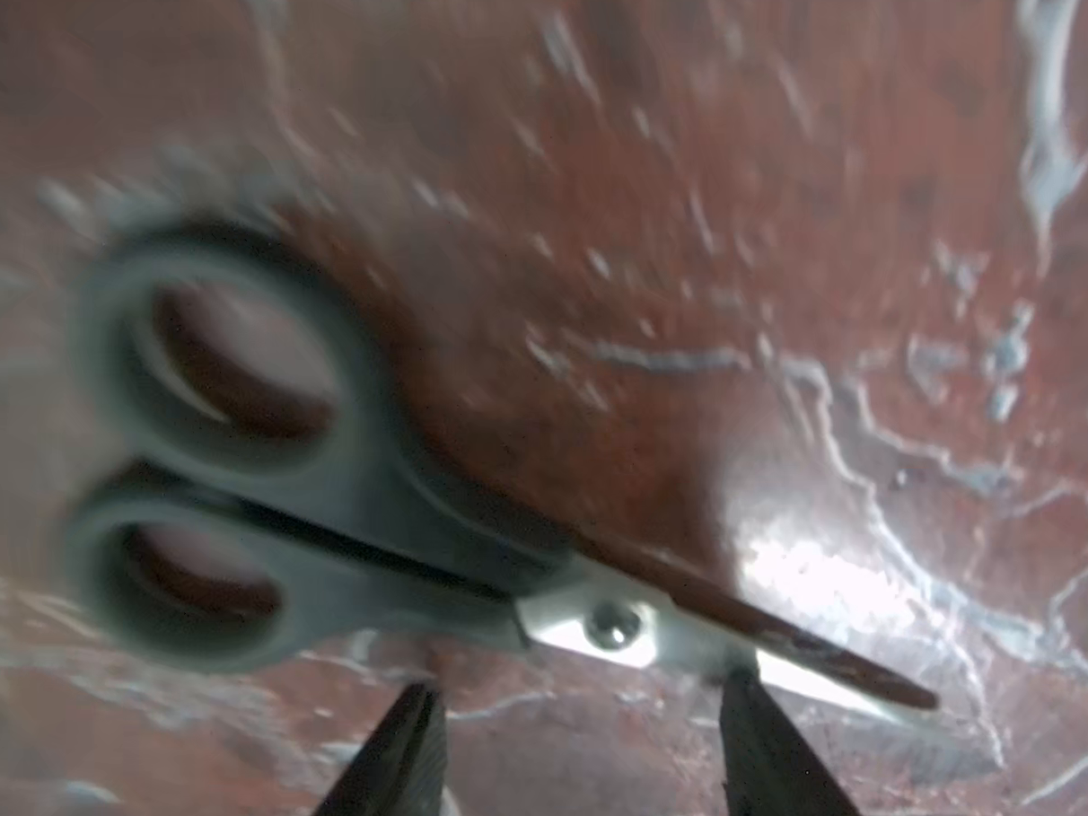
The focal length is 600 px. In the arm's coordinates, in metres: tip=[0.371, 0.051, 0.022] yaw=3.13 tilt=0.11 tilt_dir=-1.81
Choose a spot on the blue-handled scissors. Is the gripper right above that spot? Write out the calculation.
Blue-handled scissors: at (388, 545)
Going straight down, the gripper lands at: (581, 678)
Offset right in the image ≈ -0.025 m
Offset up in the image ≈ 0.033 m
Image right, in the arm's axes = (cos(yaw), sin(yaw)) = (cos(3.13), sin(3.13)) = (-1.000, 0.012)
Image up, in the arm's axes = (-sin(yaw), cos(yaw)) = (-0.012, -1.000)
Move = offset right × image right + offset up × image up = -0.025 × (-1.000, 0.012) + 0.033 × (-0.012, -1.000) = (0.025, -0.033) m
Goal = tip + move = (0.371, 0.051) + (0.025, -0.033) = (0.396, 0.018) m
Length of the move = √(0.025² + (-0.033)²) = 0.041 m
Lined up (within 0.02 m)? 0.041 ≥ 0.02, so no
